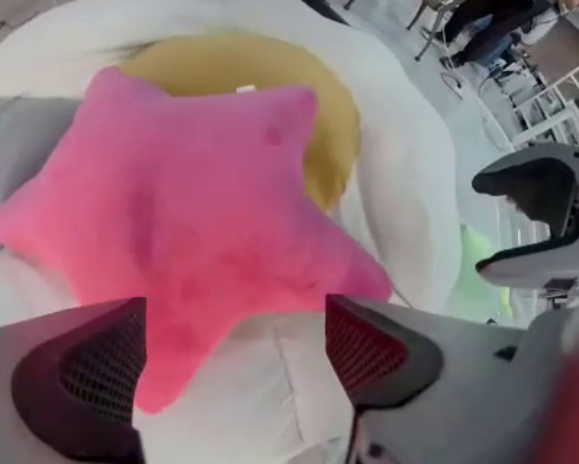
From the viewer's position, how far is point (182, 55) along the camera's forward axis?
21.5 centimetres

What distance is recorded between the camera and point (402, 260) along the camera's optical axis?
341 millimetres

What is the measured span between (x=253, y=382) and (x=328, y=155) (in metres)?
0.311

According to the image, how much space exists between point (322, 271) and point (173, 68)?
0.301 m

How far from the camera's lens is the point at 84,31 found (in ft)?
0.461

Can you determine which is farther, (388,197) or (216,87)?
(388,197)

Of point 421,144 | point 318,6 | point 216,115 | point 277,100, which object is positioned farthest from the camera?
point 318,6

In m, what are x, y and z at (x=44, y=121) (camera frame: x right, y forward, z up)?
(-0.310, 0.145, 0.130)

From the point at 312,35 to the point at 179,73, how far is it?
10.37 inches

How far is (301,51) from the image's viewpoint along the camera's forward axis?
298 millimetres

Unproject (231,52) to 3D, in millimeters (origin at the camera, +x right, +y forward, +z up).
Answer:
(-75, 244, 262)

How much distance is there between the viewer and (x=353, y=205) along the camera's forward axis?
0.346 metres

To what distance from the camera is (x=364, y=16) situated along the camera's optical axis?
36.46 inches

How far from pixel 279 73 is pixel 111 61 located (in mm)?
254

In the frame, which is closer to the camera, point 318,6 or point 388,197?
point 388,197

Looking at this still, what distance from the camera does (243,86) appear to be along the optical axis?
248mm

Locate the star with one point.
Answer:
(193, 226)

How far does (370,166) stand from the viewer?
0.341m
